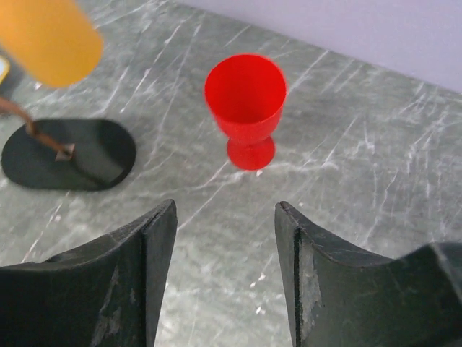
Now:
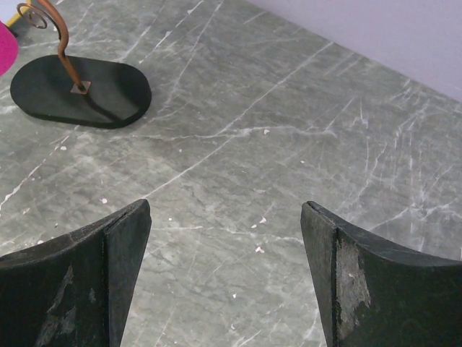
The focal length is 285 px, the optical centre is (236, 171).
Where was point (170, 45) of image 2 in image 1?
[150, 85]
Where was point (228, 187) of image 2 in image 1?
[223, 243]
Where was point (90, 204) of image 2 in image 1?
hidden
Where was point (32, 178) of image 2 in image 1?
[33, 252]
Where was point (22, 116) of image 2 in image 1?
[17, 188]
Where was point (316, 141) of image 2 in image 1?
[315, 177]
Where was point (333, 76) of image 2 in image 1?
[331, 93]
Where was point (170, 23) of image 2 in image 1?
[149, 59]
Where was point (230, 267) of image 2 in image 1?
[231, 331]
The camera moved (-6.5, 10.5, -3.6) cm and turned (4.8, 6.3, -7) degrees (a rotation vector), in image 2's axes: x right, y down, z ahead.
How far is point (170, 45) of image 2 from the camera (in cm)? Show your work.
In image 1: (150, 85)
Lens distortion: small
Without the rotation = (150, 85) rotated by (-4.8, -6.3, 7) degrees = (127, 96)
Disparity in y = 96 - 45 = 51 px
Pixels from centre = 96 - 171 = -75 px
Depth = (focal length · move down - pixels from centre · move ahead) / disparity = (285 · 10.5 - (-75) · (-3.6)) / 51 = (2992.5 - 270) / 51 = 2722.5 / 51 = 53.4 cm
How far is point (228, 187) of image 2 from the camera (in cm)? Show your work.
In image 1: (223, 243)
Lens distortion: small
Without the rotation = (223, 243) rotated by (-4.8, -6.3, 7) degrees = (180, 266)
Disparity in y = 266 - 187 = 79 px
Pixels from centre = 266 - 171 = 95 px
Depth = (focal length · move down - pixels from centre · move ahead) / disparity = (285 · 10.5 - 95 · (-3.6)) / 79 = (2992.5 - (-342)) / 79 = 3334.5 / 79 = 42.2 cm
